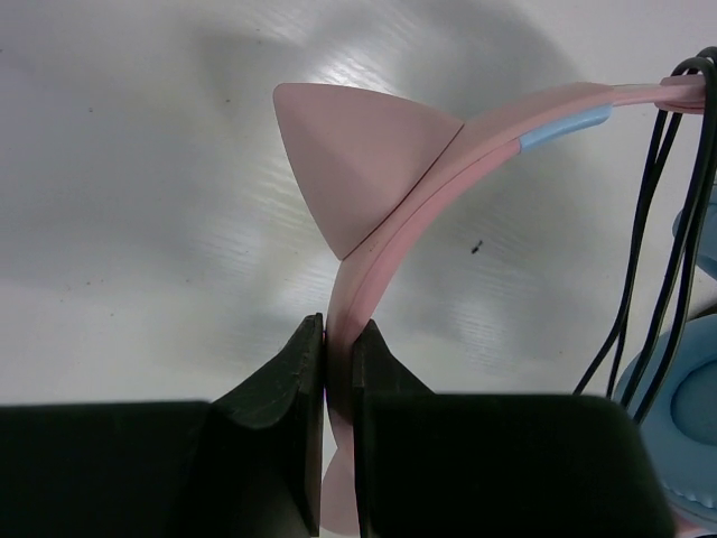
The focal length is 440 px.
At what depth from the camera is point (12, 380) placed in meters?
0.20

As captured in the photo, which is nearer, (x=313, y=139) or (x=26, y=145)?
(x=313, y=139)

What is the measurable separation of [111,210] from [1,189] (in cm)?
3.6

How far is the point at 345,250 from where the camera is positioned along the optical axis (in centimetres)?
11.8

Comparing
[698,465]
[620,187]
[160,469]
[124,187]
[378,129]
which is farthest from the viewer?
[620,187]

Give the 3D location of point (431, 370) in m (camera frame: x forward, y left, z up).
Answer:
(0.301, -0.047, -0.069)

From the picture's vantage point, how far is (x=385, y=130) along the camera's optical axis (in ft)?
0.35

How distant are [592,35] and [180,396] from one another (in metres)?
0.28

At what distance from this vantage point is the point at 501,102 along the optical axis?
0.22m

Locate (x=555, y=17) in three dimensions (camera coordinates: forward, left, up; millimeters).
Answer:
(205, -91, 119)

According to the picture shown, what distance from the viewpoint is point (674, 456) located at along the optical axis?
15.1cm

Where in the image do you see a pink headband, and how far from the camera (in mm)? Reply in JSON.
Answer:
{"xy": [448, 151], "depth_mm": 104}

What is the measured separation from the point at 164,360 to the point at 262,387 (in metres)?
0.16

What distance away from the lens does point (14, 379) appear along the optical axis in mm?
202

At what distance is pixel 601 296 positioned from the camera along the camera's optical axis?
12.83 inches

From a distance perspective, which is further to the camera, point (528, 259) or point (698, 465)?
point (528, 259)

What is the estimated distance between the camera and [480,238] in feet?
0.84

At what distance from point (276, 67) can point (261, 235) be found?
0.07 metres
